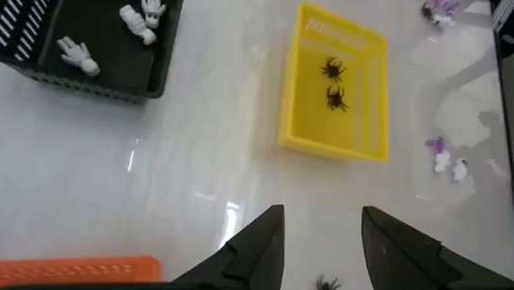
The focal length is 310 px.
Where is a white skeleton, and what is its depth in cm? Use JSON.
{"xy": [76, 57], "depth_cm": 25.1}
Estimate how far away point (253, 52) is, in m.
0.34
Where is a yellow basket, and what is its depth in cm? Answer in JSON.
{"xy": [333, 133], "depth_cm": 35.5}
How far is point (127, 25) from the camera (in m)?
0.28
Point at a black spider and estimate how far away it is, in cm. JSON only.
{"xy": [326, 289], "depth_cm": 31.0}
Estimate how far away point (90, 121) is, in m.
0.26
